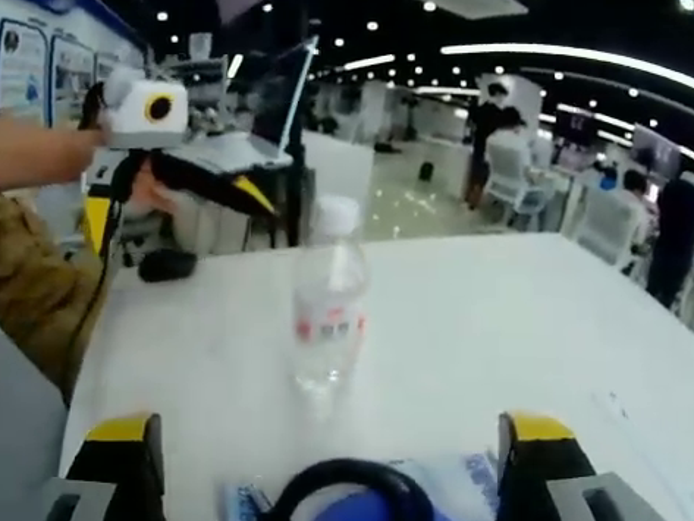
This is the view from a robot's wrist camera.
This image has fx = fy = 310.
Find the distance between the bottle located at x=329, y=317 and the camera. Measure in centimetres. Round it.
It's 23cm away.

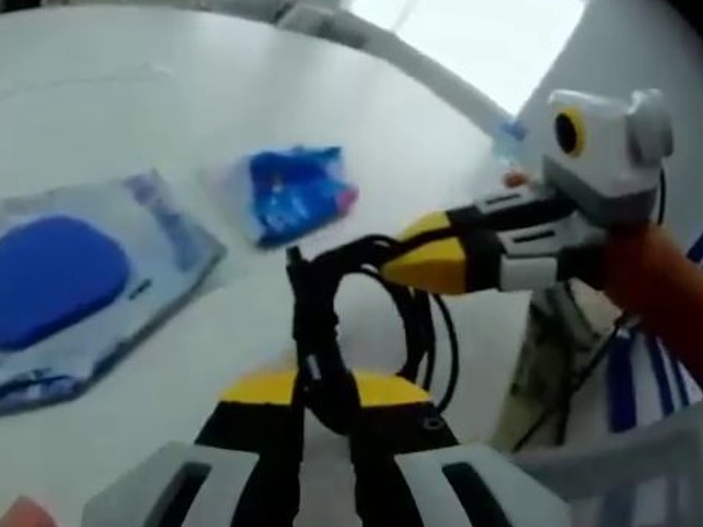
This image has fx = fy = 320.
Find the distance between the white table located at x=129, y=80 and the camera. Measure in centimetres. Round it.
It's 28cm away.

